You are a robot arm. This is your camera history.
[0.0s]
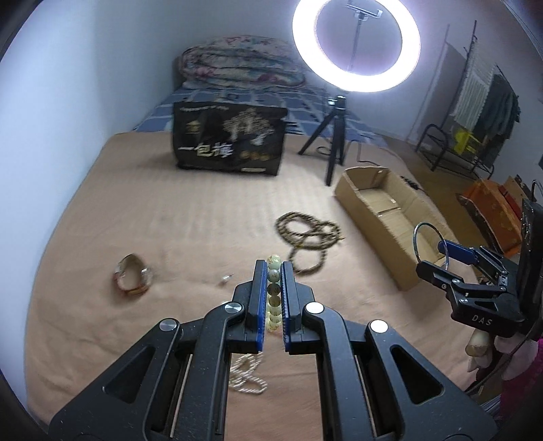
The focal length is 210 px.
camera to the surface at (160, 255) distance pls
28.1 centimeters
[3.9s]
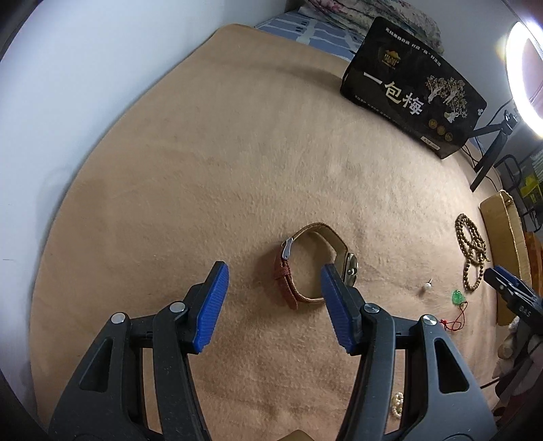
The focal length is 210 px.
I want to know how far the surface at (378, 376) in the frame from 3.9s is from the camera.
4.0 centimeters
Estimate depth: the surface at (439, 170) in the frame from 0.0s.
155.9 centimeters
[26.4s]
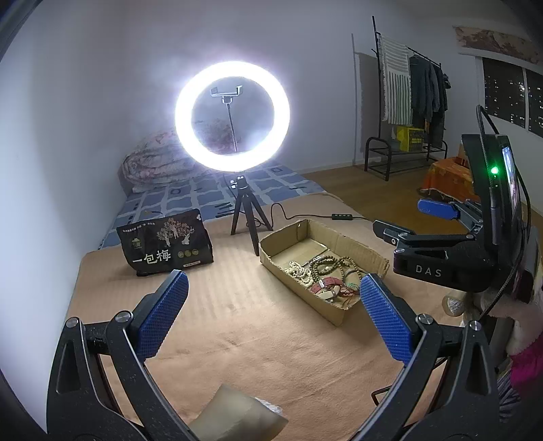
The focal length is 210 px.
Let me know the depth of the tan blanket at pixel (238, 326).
35.4 centimeters
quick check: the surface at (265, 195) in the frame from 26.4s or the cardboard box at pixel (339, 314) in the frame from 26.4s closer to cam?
the cardboard box at pixel (339, 314) in the frame from 26.4s
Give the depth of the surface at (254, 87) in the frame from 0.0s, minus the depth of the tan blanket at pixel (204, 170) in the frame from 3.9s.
83.5 centimeters
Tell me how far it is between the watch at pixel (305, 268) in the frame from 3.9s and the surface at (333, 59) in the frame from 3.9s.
43.2 centimeters
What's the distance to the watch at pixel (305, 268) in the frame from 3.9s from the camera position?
15.3 centimeters
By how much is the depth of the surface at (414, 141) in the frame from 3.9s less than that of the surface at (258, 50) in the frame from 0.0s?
55.1 centimeters
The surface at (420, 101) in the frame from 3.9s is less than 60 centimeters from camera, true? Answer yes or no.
yes
